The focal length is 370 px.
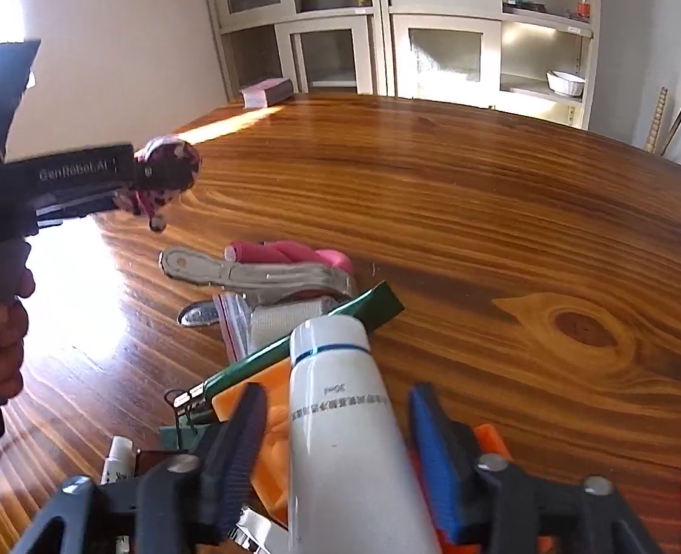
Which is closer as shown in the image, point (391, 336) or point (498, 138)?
point (391, 336)

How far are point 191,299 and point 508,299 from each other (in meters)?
0.222

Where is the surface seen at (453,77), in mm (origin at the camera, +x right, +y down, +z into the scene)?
(453, -806, 1298)

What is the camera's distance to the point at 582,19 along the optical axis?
3.049 ft

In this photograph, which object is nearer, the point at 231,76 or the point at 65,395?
the point at 65,395

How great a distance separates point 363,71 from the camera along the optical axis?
1.411 meters

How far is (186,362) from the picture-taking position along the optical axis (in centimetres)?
21.3

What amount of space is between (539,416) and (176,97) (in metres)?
1.757

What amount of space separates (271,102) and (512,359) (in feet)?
2.015

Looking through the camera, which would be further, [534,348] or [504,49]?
[504,49]

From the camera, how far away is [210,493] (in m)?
0.067

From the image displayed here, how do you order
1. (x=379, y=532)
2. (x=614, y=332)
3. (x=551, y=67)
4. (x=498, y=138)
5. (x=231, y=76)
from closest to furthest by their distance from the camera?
(x=379, y=532), (x=614, y=332), (x=498, y=138), (x=551, y=67), (x=231, y=76)

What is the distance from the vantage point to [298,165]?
1.335 ft

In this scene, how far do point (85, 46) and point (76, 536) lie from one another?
5.132 feet

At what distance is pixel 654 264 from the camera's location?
239 mm

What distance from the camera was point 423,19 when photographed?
1.163 metres

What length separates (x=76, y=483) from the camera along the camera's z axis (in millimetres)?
59

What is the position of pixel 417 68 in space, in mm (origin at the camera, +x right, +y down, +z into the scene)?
(312, -851, 1330)

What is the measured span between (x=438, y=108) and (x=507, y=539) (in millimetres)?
601

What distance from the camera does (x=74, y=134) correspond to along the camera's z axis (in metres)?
1.045

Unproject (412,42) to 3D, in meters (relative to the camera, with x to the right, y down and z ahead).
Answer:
(0.288, -0.940, 1.262)

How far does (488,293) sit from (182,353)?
0.204 m

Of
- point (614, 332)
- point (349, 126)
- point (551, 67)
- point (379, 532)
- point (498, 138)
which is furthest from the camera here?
point (551, 67)
